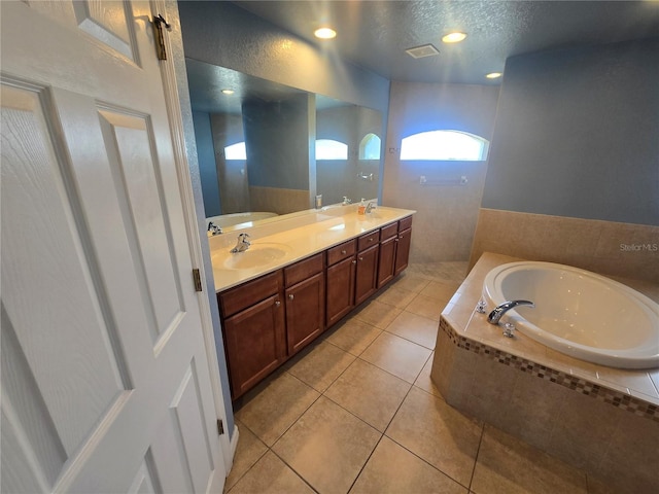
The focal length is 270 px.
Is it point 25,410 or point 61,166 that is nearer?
point 25,410

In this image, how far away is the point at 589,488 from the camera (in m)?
1.26

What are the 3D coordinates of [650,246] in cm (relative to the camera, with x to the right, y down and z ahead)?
(244, 0, 207)

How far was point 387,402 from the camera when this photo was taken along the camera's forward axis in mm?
1662

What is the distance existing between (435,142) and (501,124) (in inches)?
40.7

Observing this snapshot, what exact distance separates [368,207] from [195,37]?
6.75ft

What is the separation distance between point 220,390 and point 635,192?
3.09 m

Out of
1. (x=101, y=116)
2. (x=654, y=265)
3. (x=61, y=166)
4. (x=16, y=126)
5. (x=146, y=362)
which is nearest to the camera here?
(x=16, y=126)

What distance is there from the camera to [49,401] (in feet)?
1.29

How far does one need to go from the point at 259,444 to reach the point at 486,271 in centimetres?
208

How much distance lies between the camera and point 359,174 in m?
3.09

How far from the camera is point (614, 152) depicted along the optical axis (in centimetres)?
207

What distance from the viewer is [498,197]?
8.47 ft

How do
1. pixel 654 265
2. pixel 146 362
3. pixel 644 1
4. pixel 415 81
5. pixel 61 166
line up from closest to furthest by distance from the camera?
pixel 61 166 < pixel 146 362 < pixel 644 1 < pixel 654 265 < pixel 415 81

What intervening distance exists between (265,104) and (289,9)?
0.57m

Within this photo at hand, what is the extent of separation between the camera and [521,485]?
126 centimetres

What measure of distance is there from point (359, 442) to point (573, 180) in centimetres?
256

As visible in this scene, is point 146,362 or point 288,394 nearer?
point 146,362

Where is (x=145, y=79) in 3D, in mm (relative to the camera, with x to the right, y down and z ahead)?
(-462, -421, 685)

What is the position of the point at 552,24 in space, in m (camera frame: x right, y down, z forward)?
(1.44, -1.44, 1.76)

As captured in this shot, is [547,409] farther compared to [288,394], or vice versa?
[288,394]

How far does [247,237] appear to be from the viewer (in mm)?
1919

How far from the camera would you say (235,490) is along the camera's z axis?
4.00 ft
